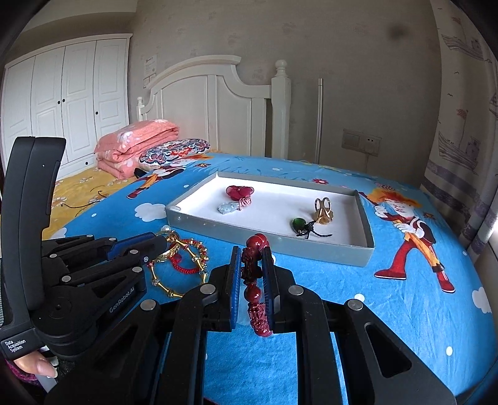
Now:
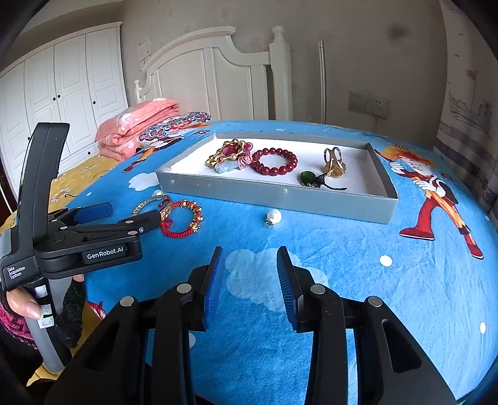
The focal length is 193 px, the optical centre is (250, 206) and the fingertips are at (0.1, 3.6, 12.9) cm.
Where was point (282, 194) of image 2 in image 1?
[277, 241]
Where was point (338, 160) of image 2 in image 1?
[326, 210]
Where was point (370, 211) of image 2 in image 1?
[350, 257]
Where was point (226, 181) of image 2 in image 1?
[230, 226]
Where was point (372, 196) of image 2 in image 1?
[352, 246]
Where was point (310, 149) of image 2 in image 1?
[303, 194]
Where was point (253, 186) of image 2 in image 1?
[252, 232]
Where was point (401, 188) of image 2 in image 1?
[382, 232]
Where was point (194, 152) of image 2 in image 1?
[198, 190]
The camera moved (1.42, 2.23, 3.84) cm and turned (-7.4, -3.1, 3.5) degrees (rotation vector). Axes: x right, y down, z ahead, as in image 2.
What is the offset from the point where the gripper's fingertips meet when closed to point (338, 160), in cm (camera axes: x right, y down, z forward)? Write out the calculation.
Match in image 1: (326, 210)
Lens distortion: too large to triangulate
Estimated depth: about 22.7 cm
Right of the camera: about 11.4 cm
Down from the camera: about -5.9 cm
Offset = (right, down, depth) - fingertips = (11.4, -5.9, 22.7) - (0.1, 3.6, 12.9) = (11.3, -9.5, 9.8) cm
Would closing now pinch that exact spot? no
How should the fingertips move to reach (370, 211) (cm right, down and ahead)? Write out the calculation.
Match in image 1: (350, 257)
Lens distortion: too large to triangulate
Estimated depth: about 16.3 cm
Right of the camera: about 11.8 cm
Down from the camera: about 0.6 cm
Offset = (right, down, depth) - fingertips = (11.8, 0.6, 16.3) - (0.1, 3.6, 12.9) = (11.7, -3.0, 3.4) cm
Would closing now pinch that exact spot? no
